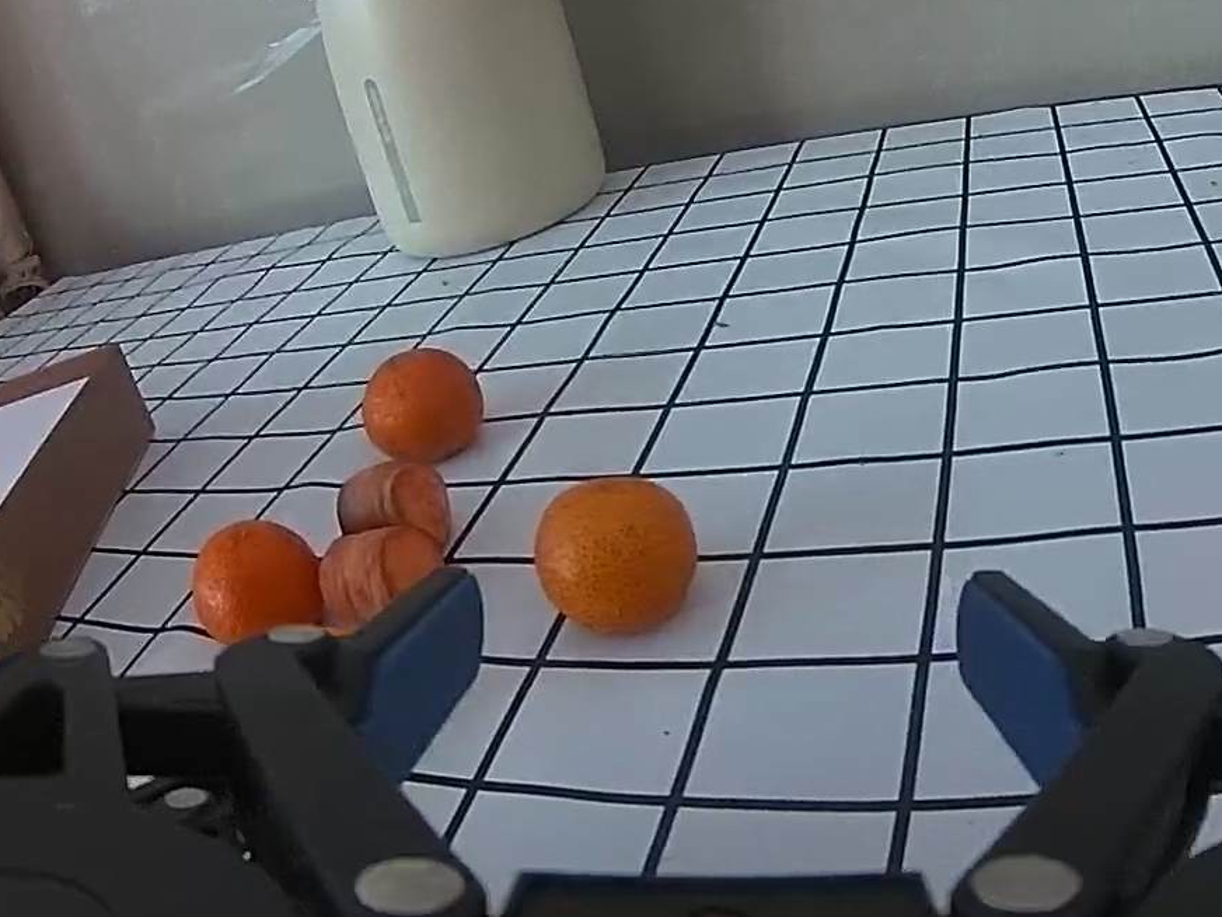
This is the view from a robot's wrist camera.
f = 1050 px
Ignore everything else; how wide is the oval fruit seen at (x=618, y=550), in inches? 1.5 inches
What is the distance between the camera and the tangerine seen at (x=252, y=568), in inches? 10.3 inches
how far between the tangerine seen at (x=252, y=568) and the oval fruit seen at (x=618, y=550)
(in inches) 4.3 inches
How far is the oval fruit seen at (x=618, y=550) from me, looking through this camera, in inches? 9.3 inches
